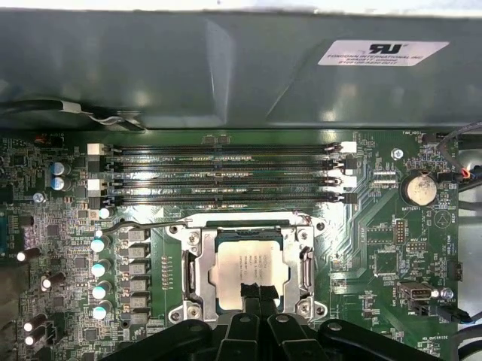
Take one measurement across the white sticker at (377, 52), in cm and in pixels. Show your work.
True span ≈ 3.1 cm
Endpoints: (326, 52), (433, 54)
Span in the image = √((433 - 326)² + (54 - 52)²) = 107 px
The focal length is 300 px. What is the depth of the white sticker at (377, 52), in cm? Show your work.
Distance = focal length · true span / span in the image = 300 · 3.1 / 107 = 8.7 cm
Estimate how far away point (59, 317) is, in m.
0.187
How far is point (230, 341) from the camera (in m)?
0.093
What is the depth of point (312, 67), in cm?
9.4
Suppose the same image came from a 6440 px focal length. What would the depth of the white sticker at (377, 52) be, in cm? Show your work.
Distance = focal length · true span / span in the image = 6440 · 3.1 / 107 = 186.6 cm
